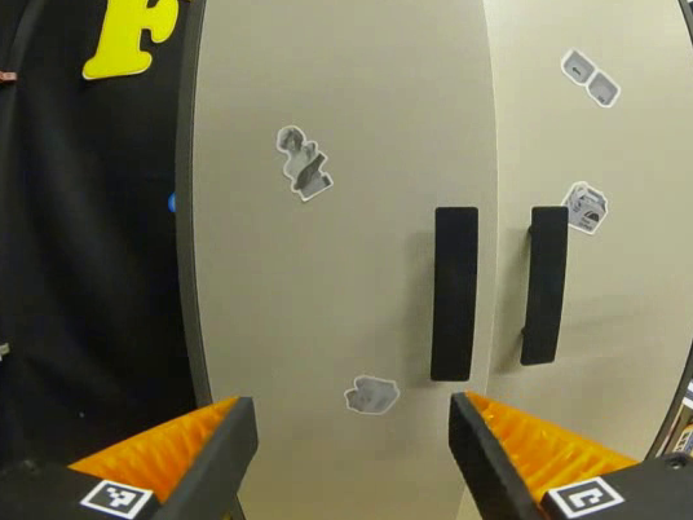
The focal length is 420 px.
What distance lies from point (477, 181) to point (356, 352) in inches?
7.16

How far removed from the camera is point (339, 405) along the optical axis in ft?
1.127

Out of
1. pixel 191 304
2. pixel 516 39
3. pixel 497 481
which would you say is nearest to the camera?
pixel 497 481

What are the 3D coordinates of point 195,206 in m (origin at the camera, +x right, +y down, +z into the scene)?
(-0.125, -0.048, 0.325)

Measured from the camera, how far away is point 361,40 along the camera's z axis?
28.9 centimetres

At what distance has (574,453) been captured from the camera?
0.096 metres

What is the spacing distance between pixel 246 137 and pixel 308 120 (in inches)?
2.08

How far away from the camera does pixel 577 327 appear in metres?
0.306

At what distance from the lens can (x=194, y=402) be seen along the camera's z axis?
2.969 feet

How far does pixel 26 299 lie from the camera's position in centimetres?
77.2

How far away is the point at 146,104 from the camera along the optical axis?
770 mm

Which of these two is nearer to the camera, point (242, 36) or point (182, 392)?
point (242, 36)

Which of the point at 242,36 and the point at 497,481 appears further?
the point at 242,36

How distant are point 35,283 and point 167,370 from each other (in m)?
0.395

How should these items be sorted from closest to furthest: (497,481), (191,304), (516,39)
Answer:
(497,481)
(516,39)
(191,304)

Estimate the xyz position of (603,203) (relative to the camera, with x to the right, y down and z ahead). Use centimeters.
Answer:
(21.0, -4.6, 29.0)

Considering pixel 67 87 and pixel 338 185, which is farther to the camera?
pixel 67 87

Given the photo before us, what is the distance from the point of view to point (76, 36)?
2.301 ft

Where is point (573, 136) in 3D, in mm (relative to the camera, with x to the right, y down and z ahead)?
(184, -108, 283)

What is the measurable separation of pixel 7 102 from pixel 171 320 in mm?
728

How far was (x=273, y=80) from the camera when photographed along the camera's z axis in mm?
301

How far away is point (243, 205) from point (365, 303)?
0.131 m

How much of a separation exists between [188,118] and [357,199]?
166mm
